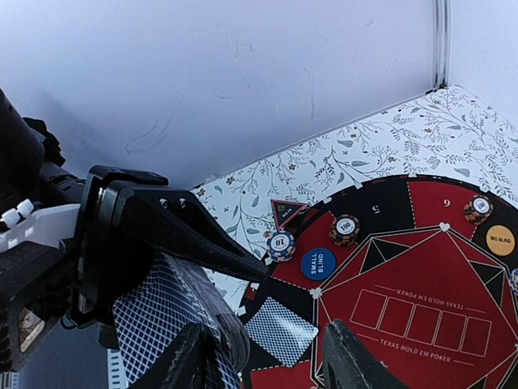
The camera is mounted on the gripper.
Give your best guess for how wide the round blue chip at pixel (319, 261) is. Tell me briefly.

Close to 4.7 centimeters.

